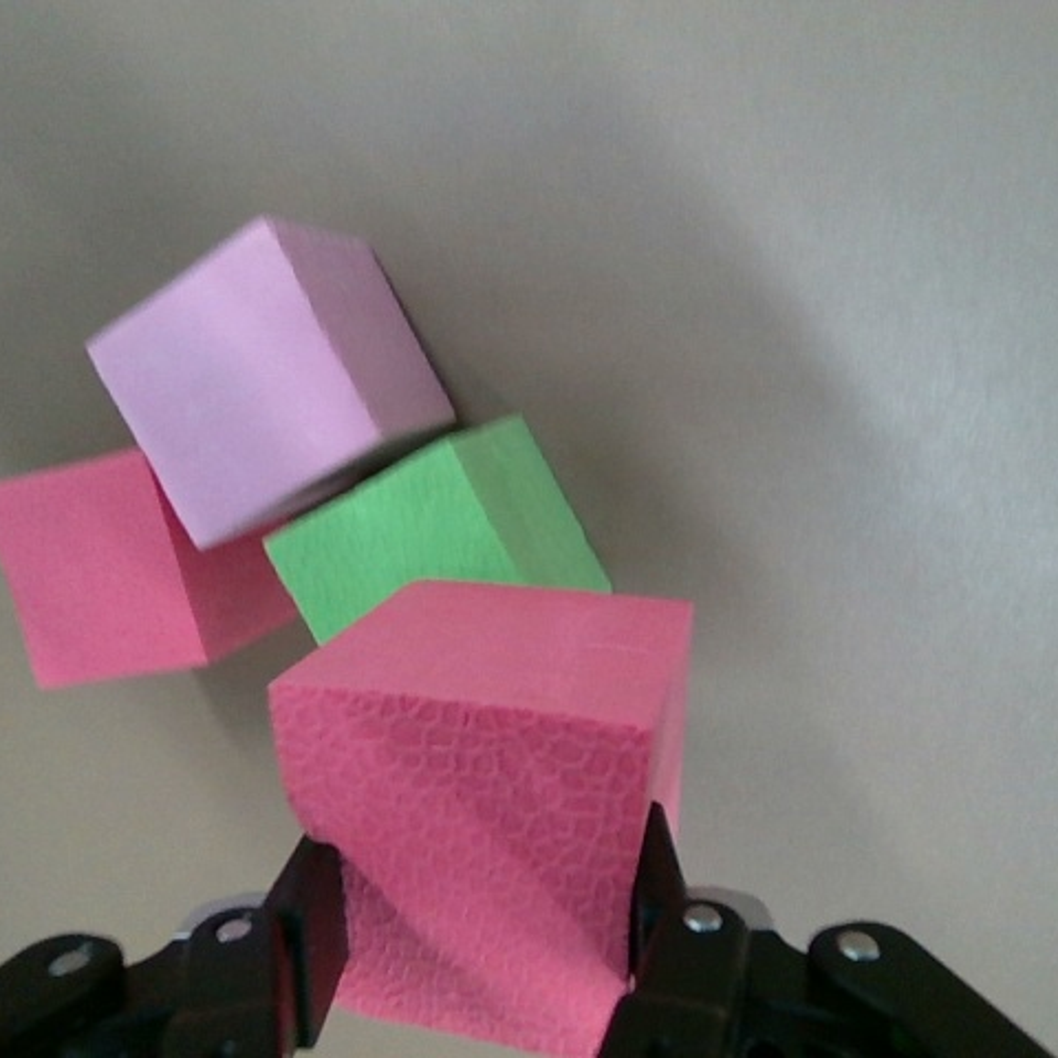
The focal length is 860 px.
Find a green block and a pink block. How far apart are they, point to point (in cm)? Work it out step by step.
Green block: pixel (439, 530), depth ≈ 20.5 cm
Pink block: pixel (267, 375), depth ≈ 20.5 cm
Offset across the image ≈ 5.6 cm
Depth offset = 20.5 - 20.5 = 0.0 cm
Straight-line distance = sqrt(offset across the image^2 + depth offset^2) = sqrt(5.6^2 + 0.0^2) = 5.6 cm
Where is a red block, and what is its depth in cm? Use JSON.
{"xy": [481, 827], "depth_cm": 12.6}
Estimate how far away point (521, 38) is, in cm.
23.4
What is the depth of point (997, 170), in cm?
21.3
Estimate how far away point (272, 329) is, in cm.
20.2
